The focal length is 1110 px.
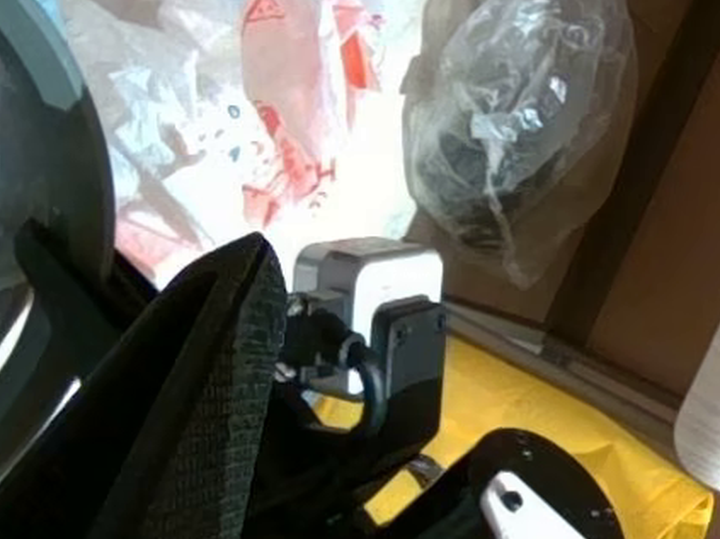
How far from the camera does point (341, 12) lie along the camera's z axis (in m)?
0.571

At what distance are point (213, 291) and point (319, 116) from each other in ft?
1.384

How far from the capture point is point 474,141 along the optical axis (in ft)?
2.875

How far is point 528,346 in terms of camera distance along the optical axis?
3.757 feet

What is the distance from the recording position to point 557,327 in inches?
46.73

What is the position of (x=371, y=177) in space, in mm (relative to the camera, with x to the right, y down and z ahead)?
(12, -74, 940)

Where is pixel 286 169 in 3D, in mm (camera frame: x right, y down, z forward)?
(-31, -44, 527)

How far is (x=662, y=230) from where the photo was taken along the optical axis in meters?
1.188

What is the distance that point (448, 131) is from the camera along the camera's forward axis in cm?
90.2

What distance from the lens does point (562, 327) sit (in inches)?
46.80

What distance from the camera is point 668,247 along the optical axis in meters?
1.182

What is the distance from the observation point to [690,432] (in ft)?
2.431

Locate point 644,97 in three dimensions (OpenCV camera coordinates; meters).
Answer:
(0.308, -0.188, 1.190)
